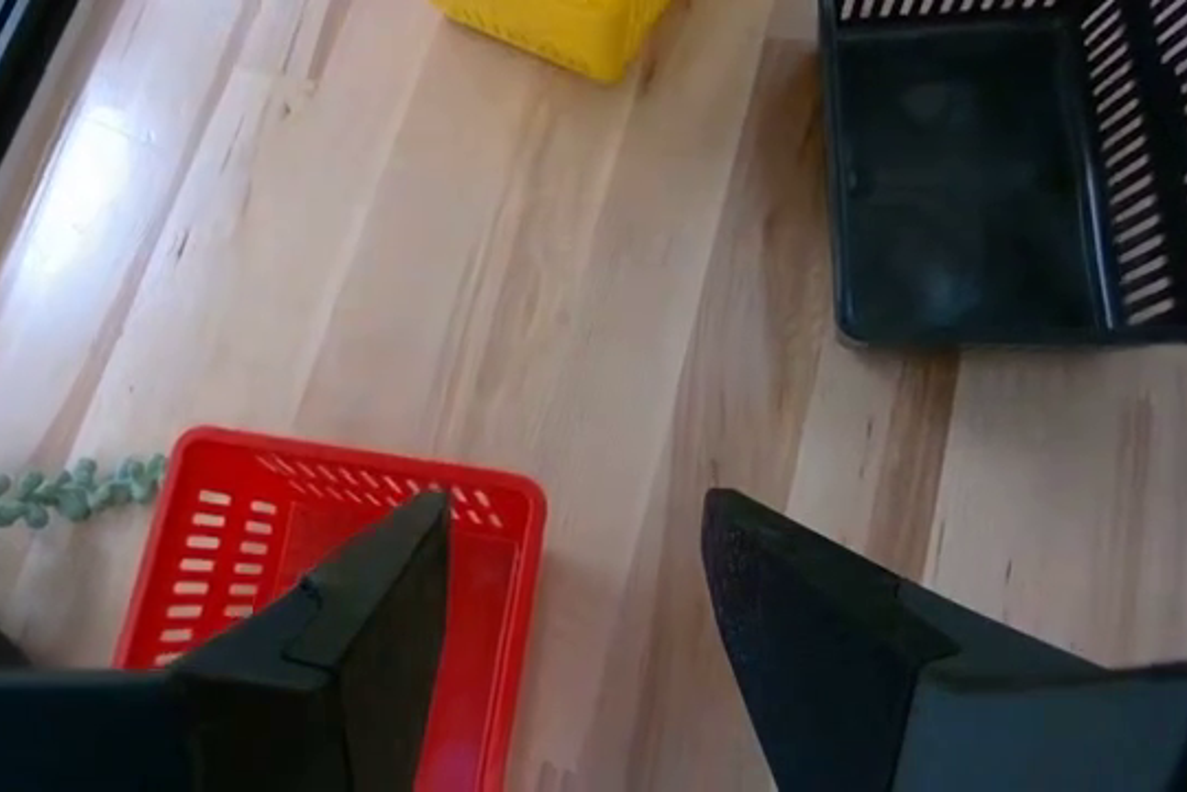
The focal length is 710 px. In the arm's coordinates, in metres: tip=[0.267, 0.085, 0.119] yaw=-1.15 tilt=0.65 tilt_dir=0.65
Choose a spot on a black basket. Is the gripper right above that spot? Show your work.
Black basket: at (1023, 111)
Going straight down, the gripper lands at: (622, 571)
Error right in the image ~ 0.152 m
Error up in the image ~ 0.160 m
Image right, in the arm's axes = (cos(yaw), sin(yaw)) = (cos(-1.15), sin(-1.15)) = (0.408, -0.913)
Image up, in the arm's axes = (-sin(yaw), cos(yaw)) = (0.913, 0.408)
Move = error right * image right + error up * image up = 0.152 * (0.408, -0.913) + 0.160 * (0.913, 0.408) = (0.208, -0.073) m
Goal = tip + move = (0.267, 0.085) + (0.208, -0.073) = (0.475, 0.012) m
Distance to move = sqrt(0.208**2 + (-0.073)**2) = 0.220 m
Lined up (within 0.02 m)? 0.220 >= 0.02, so no
